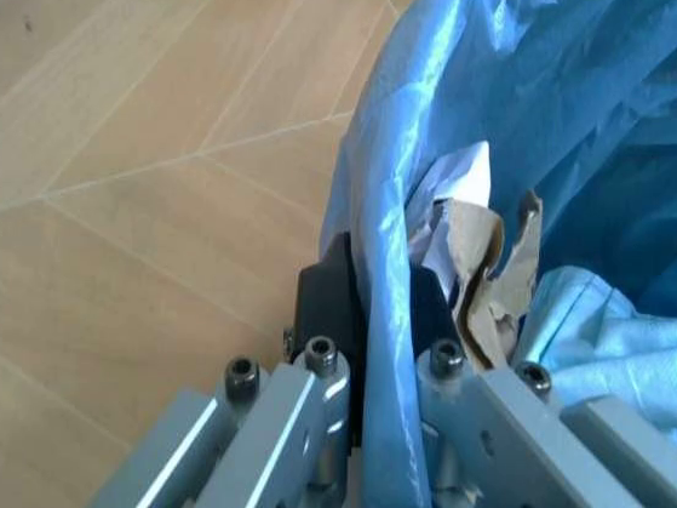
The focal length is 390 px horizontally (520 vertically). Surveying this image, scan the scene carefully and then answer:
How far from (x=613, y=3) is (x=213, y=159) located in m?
0.493

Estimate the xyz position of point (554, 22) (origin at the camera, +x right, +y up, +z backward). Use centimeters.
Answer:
(7.6, 6.1, -14.0)

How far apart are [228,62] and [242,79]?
3.9cm

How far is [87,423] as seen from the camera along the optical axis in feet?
1.270

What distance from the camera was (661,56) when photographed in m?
0.149

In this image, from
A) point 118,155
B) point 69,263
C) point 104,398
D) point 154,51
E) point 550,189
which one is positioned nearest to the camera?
point 550,189

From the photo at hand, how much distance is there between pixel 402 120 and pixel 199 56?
24.81 inches

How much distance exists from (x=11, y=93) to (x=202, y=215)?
32.9cm

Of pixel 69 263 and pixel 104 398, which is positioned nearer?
pixel 104 398

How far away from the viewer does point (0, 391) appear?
0.389 metres

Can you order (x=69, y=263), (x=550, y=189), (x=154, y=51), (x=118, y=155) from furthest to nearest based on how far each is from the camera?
(x=154, y=51), (x=118, y=155), (x=69, y=263), (x=550, y=189)

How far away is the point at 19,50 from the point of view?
591mm

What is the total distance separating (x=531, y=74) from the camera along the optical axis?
0.499 ft

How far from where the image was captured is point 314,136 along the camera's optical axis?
1.941 ft

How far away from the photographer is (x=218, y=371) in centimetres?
42.6

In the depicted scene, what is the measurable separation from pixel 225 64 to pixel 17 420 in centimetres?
45.8

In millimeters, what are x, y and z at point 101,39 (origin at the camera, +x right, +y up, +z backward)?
(-384, 260, -624)

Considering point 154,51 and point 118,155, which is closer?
point 118,155

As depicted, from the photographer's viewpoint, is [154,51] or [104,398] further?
[154,51]

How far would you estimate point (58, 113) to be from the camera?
1.800ft

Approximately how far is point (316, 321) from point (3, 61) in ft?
2.397

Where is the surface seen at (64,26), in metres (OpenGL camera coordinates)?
(-0.446, 0.278, -0.626)

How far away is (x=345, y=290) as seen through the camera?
0.338ft
